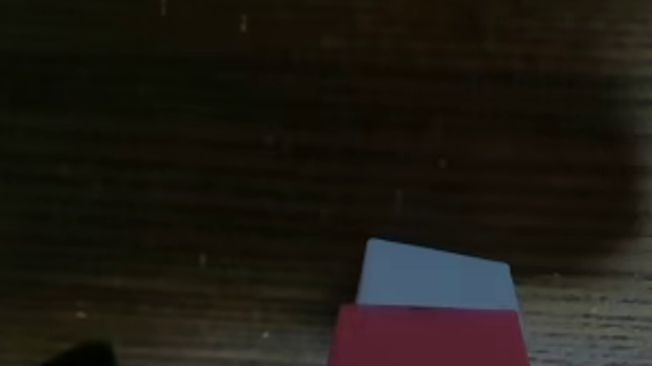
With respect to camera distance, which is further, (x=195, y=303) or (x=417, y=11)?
(x=195, y=303)

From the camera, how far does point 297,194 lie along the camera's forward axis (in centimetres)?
12.6

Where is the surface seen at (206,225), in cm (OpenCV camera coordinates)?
(-2.0, 0.7, 13.0)

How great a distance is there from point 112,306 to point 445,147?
0.220ft

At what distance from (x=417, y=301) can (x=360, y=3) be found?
4.9 cm

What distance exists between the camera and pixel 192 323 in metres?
0.137

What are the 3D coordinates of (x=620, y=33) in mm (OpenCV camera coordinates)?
(49, -25, 110)

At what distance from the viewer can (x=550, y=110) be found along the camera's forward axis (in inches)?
4.57

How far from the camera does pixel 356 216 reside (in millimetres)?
126

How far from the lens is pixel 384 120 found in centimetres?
12.0

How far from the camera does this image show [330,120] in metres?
0.121

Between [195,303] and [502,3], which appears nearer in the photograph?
[502,3]

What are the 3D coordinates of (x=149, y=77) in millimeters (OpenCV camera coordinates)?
(-29, -18, 123)

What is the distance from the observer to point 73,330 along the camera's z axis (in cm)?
14.0

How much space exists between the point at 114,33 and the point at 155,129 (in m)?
0.017

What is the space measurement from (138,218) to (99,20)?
0.114ft

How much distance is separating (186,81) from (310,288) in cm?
4.3

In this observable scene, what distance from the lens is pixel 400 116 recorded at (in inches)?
4.71

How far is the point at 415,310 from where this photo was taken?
0.103 m

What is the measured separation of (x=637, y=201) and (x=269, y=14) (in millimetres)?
72
